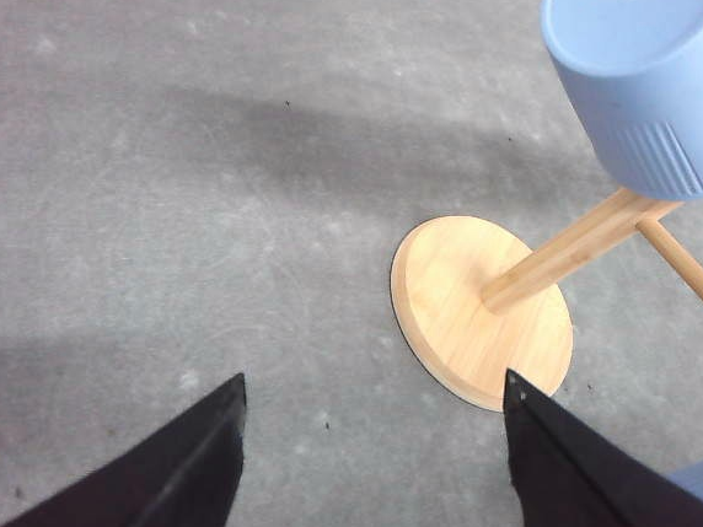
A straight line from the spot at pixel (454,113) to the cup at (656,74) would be 35.7 cm long.
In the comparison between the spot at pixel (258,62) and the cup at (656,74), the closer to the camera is the cup at (656,74).
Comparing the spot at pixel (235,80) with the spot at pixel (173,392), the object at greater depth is the spot at pixel (235,80).
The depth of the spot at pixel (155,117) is 37.6 cm.
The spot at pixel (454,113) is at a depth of 51.8 cm.
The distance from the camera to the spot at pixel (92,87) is 36.7 cm.
